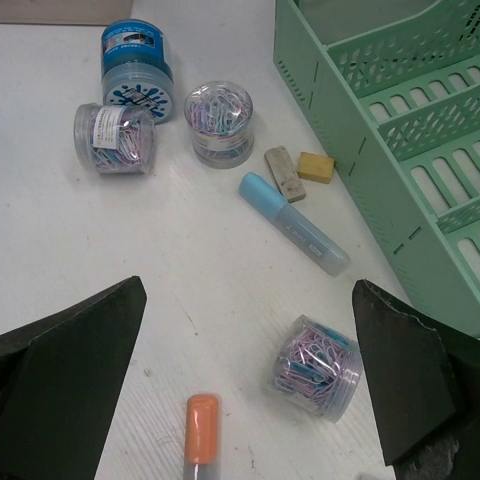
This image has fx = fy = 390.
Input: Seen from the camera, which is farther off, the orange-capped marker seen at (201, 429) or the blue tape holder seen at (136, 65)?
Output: The blue tape holder
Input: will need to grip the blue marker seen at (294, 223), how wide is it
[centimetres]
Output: 2.4 centimetres
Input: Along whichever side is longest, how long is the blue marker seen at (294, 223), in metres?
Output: 0.118 metres
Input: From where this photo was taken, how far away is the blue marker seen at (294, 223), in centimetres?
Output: 33.4 centimetres
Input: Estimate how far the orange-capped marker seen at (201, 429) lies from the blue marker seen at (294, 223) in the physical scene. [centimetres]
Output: 17.6 centimetres
